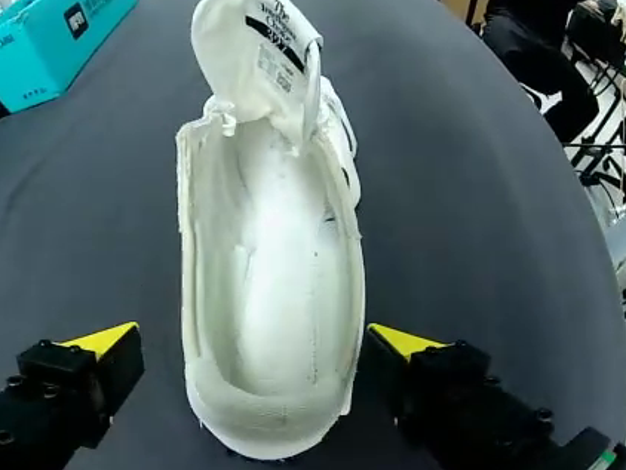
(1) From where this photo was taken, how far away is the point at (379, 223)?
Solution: 236mm
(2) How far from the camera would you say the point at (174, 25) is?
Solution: 402mm
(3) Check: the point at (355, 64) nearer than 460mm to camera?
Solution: yes
